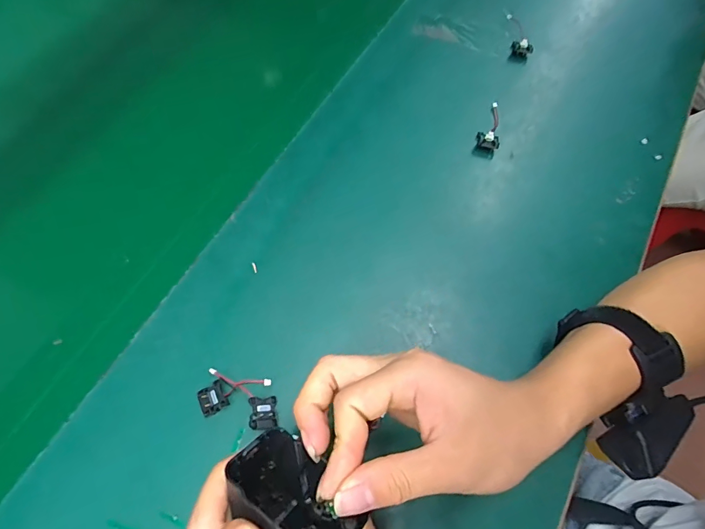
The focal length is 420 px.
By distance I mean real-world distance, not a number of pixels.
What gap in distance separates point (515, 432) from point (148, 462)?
10.31 inches

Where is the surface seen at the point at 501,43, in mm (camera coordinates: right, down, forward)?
(170, -252, 477)

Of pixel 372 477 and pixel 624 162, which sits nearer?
pixel 372 477

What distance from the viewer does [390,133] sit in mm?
436

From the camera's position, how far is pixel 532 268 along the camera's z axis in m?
0.388

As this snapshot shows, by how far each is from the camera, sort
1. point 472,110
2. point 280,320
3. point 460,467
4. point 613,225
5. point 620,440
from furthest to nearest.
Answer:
point 472,110
point 613,225
point 280,320
point 620,440
point 460,467

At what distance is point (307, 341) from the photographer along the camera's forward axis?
0.344 meters

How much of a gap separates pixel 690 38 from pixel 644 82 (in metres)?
0.111

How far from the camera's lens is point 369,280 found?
0.362 meters

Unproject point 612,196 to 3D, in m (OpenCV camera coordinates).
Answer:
(0.251, -0.066, 0.402)

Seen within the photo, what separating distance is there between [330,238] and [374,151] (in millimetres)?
109

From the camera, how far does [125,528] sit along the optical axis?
295 millimetres

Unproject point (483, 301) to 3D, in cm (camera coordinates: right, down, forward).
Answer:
(11.4, 3.2, 36.2)

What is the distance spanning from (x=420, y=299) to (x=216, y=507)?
0.700 ft

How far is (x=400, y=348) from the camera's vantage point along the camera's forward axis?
33.8 cm

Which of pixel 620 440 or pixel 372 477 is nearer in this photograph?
pixel 372 477

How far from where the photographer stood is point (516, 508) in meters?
0.292

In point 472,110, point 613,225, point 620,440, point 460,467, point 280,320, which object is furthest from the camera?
point 472,110

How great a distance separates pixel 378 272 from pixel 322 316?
0.205 ft

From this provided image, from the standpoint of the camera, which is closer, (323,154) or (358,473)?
(358,473)

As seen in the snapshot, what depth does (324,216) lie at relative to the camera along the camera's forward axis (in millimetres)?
391

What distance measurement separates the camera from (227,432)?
318 mm

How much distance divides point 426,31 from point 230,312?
0.387m
